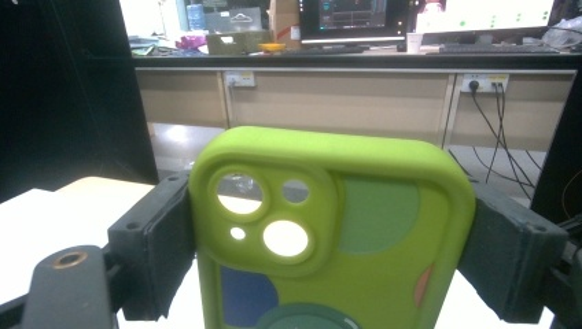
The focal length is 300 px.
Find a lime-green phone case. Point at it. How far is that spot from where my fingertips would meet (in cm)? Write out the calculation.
Where the fingertips would meet: pixel (314, 182), depth ≈ 11.2 cm
Lime-green phone case: pixel (330, 255), depth ≈ 8.6 cm
Forward = object depth - fingertip depth = 8.6 - 11.2 = -2.6 cm
Right of the fingertips ≈ 0.2 cm
Down from the fingertips ≈ 2.0 cm
Distance = sqrt(forward^2 + right^2 + down^2) = sqrt((-2.6)^2 + 0.2^2 + 2.0^2) = 3.3 cm
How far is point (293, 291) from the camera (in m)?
0.091
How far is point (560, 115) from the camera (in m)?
0.987
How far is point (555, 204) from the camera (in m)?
1.113
